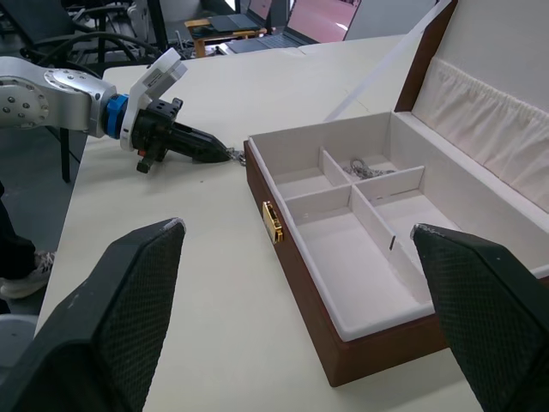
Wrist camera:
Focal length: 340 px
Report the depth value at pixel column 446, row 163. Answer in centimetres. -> 30.0 cm.
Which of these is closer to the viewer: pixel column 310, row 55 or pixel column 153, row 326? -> Pixel column 153, row 326.
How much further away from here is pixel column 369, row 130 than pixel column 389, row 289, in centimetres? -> 11.0 cm.
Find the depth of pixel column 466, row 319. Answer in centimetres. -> 7.7 cm.
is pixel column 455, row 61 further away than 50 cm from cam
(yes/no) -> No.
